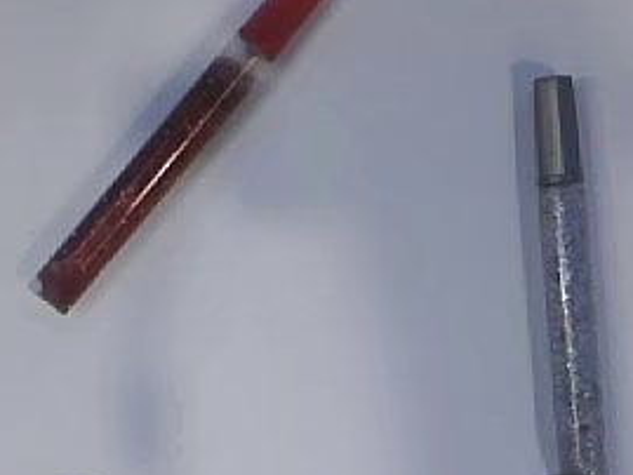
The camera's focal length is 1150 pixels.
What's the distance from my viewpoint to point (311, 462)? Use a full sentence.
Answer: Point (311, 462) lies at roughly 13.8in from the camera.
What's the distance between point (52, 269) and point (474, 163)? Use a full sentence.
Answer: The real-world distance between point (52, 269) and point (474, 163) is approximately 5.2in.
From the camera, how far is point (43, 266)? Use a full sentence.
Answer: The distance between the lens and point (43, 266) is 13.9in.
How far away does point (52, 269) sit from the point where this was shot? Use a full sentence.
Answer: The distance from the camera to point (52, 269) comes out to 13.5in.
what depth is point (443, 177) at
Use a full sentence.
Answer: In this image, the depth of point (443, 177) is roughly 14.0in.
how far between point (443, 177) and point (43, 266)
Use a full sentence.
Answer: From point (443, 177) to point (43, 266) it is 4.9in.
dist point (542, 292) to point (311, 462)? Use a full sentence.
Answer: The distance of point (542, 292) from point (311, 462) is about 3.5in.
